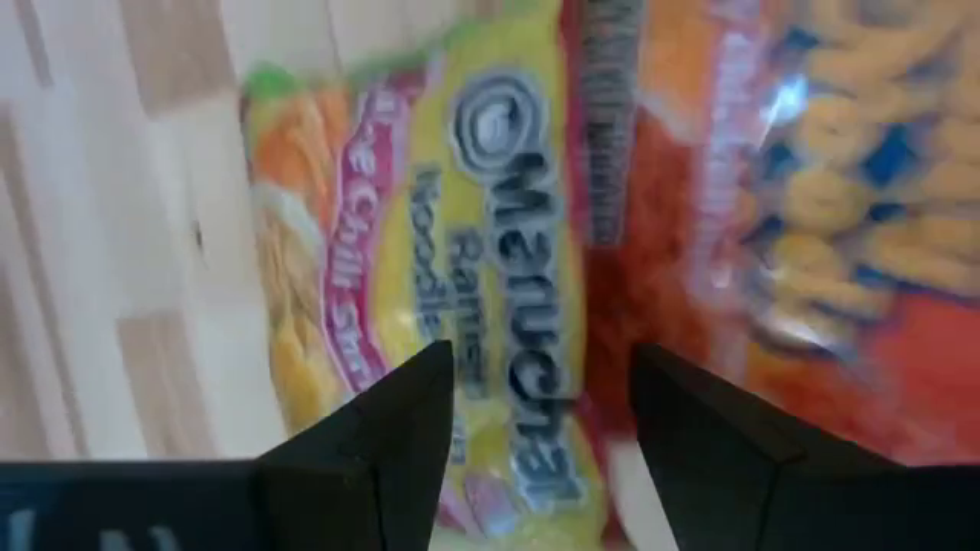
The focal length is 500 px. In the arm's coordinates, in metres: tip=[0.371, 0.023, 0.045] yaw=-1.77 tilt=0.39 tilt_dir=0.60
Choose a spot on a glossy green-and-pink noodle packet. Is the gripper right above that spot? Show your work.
Glossy green-and-pink noodle packet: at (460, 276)
Going straight down, the gripper lands at: (542, 362)
Error right in the image ≈ -0.018 m
Error up in the image ≈ 0.019 m
Image right, in the arm's axes = (cos(yaw), sin(yaw)) = (cos(-1.77), sin(-1.77)) = (-0.198, -0.980)
Image up, in the arm's axes = (-sin(yaw), cos(yaw)) = (0.980, -0.198)
Move = error right * image right + error up * image up = -0.018 * (-0.198, -0.980) + 0.019 * (0.980, -0.198) = (0.022, 0.014) m
Target = tip + move = (0.371, 0.023) + (0.022, 0.014) = (0.393, 0.037) m
Distance to move = sqrt(0.022^2 + 0.014^2) = 0.026 m
Lined up (within 0.02 m)? 0.026 >= 0.02, so no
